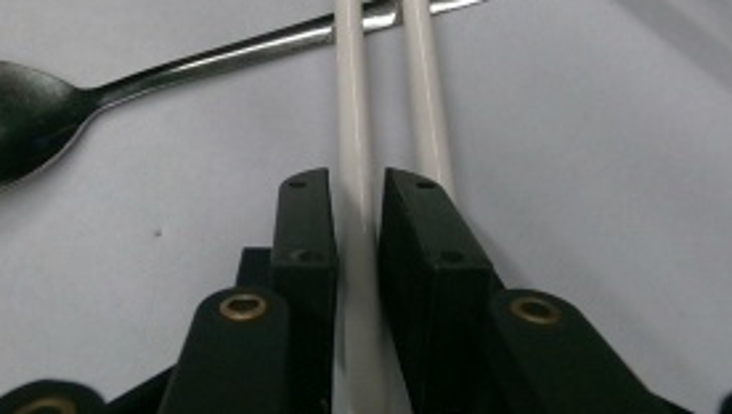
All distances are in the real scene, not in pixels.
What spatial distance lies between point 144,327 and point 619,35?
0.382 ft

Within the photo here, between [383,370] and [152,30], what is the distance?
0.284ft

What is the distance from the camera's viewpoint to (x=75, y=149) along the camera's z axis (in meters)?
0.11

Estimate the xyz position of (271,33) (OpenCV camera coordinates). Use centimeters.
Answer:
(-2.1, -3.8, 12.3)

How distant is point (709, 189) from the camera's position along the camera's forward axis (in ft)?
0.40

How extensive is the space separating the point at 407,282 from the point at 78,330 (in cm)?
6.3

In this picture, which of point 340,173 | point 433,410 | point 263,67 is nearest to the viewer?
point 433,410

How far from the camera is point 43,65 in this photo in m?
0.12

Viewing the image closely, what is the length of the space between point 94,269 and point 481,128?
81 mm

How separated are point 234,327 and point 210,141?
0.06 meters

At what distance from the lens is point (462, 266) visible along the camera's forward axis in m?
0.07

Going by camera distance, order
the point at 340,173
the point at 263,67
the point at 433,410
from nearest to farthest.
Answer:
the point at 433,410 < the point at 340,173 < the point at 263,67

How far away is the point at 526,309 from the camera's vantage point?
70 mm

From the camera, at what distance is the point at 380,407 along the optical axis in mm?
86

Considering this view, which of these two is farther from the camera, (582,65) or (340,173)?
(582,65)

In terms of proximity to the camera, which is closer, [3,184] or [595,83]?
[3,184]

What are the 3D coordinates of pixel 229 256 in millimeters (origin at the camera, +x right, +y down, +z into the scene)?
(-26, 9, 108)

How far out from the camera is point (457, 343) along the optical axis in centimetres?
7.3

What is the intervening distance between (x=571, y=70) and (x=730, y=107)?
3.3 cm

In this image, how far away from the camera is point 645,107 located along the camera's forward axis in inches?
4.98

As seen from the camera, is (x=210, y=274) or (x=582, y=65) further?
(x=582, y=65)

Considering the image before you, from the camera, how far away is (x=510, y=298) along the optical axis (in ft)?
0.23

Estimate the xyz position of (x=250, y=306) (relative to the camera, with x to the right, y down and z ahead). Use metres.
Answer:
(-0.014, 0.012, 0.068)
